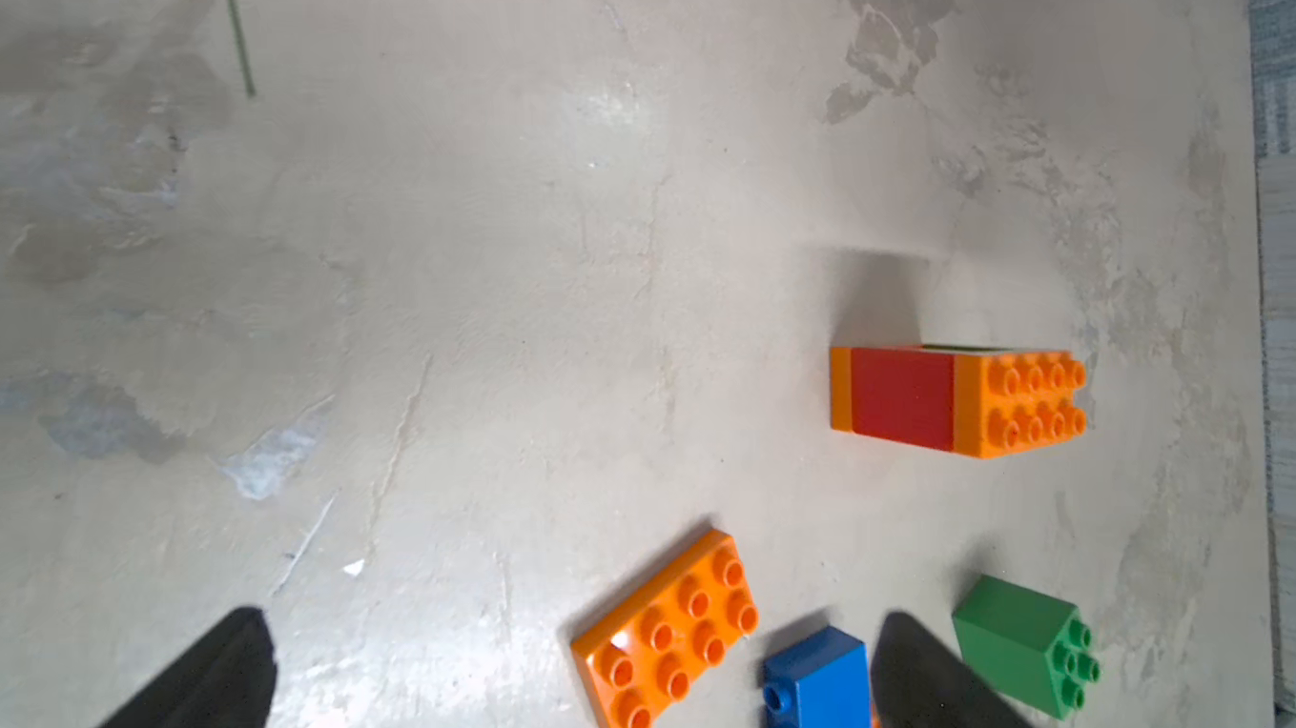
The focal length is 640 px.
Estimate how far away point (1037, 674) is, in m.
0.265
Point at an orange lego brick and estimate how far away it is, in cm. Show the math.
Position in the image: (642, 655)
Endpoints: (591, 702), (745, 578)
Span in pixels = √((745 - 591)² + (702 - 578)²) = 198 px
Real span ≈ 5.9 cm
Distance from the camera = focal length · real span / span in pixels = 640 · 5.9 / 198 = 19.1 cm
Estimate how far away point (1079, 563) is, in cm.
34.7
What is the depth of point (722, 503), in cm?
22.2
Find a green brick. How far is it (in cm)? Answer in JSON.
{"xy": [1023, 636], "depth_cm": 26.8}
